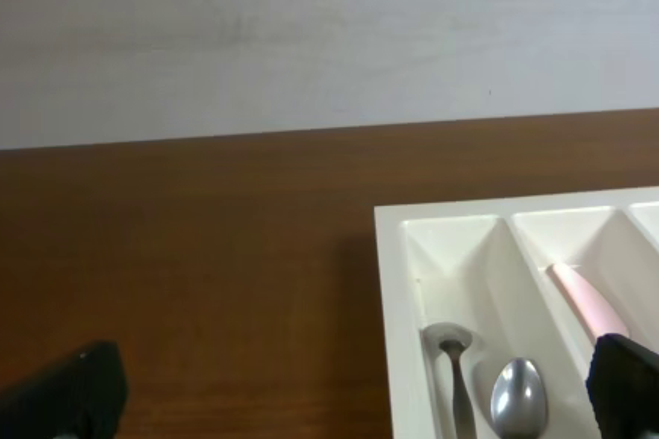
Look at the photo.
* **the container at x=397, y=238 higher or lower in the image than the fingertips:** Higher
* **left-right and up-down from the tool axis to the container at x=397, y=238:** Right by 2.5 cm / down by 10.5 cm
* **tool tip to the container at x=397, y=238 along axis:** 21.5 cm
